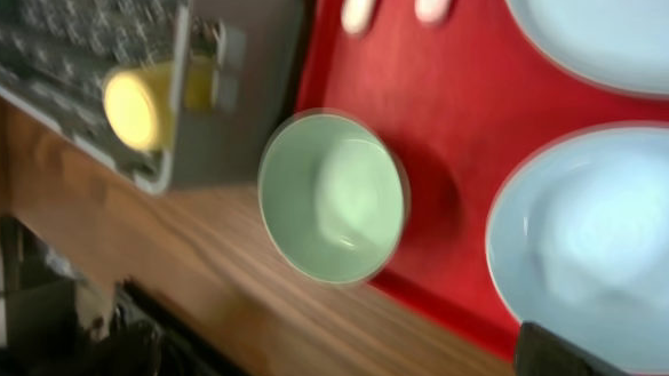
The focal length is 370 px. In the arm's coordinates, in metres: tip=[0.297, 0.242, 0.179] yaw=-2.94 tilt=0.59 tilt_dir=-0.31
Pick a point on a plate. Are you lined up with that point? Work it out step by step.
Plate: at (597, 220)
Where the gripper would land: (473, 218)
Offset right in the picture ≈ 0.069 m
Offset up in the picture ≈ 0.007 m
Picture right, in the arm's axes = (cos(yaw), sin(yaw)) = (cos(-2.94), sin(-2.94)) = (-0.980, -0.200)
Picture up, in the arm's axes = (-sin(yaw), cos(yaw)) = (0.200, -0.980)
Move = offset right × picture right + offset up × picture up = 0.069 × (-0.980, -0.200) + 0.007 × (0.200, -0.980) = (-0.066, -0.021) m
New position = tip + move = (0.297, 0.242) + (-0.066, -0.021) = (0.231, 0.221) m
Length of the move = √((-0.066)² + (-0.021)²) = 0.069 m
Lined up (within 0.02 m)? 0.069 ≥ 0.02, so no
